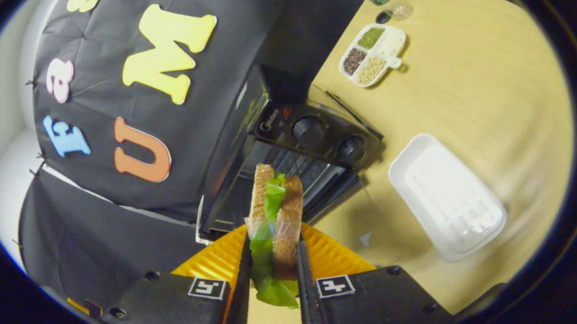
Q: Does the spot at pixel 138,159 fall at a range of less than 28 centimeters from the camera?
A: nope
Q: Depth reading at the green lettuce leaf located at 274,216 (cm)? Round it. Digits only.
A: 12
